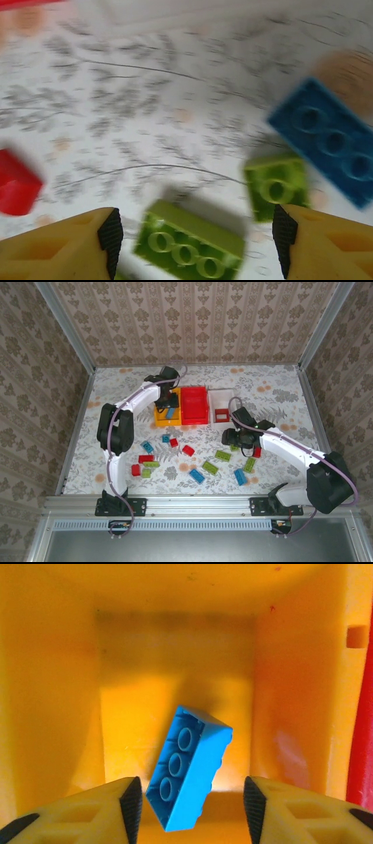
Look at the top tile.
Would you say the end effector should go up or down, in its camera view, to point directly at the lime green lego @ [192, 243]? Use a full sentence. In the gripper's camera frame, the direction toward the lime green lego @ [192, 243] is down.
Teleop check — nudging the hand 28mm forward, would it still be short of the lime green lego @ [192, 243]? Yes or no? Yes.
What's the lateral misalignment of the lime green lego @ [192, 243] relative to the jaws in millimeters? Use a full sentence. With respect to the gripper tips, the lateral displacement of the lime green lego @ [192, 243] is 2mm to the left.
